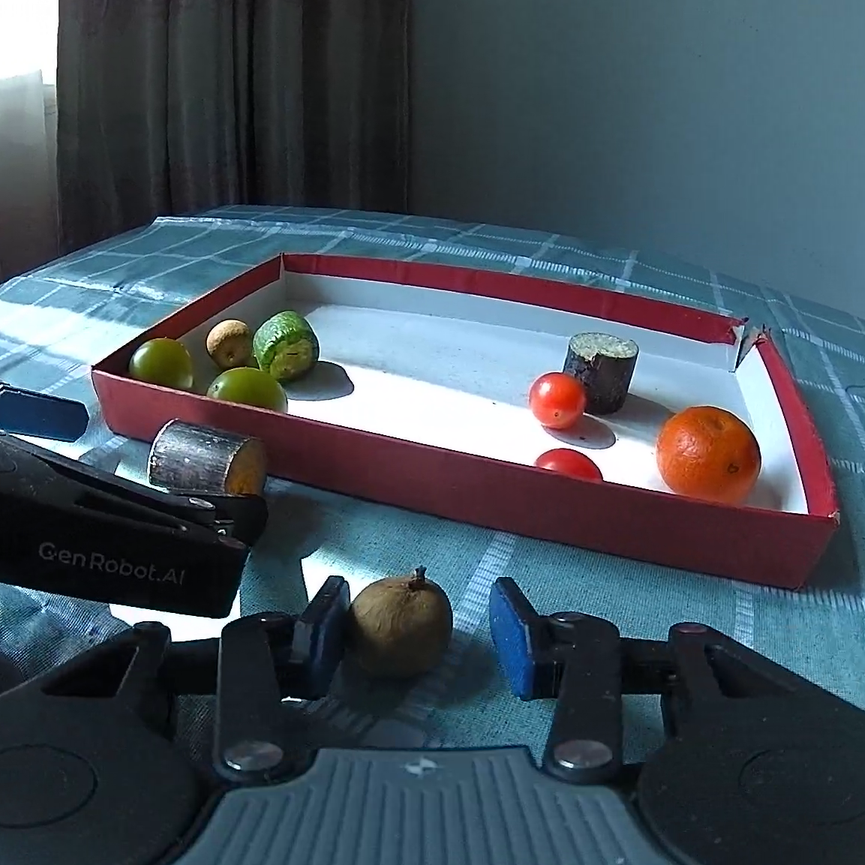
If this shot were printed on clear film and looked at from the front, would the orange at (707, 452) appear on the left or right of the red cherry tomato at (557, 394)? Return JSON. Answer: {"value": "right"}
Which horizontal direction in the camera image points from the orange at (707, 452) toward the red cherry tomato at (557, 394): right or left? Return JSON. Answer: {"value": "left"}
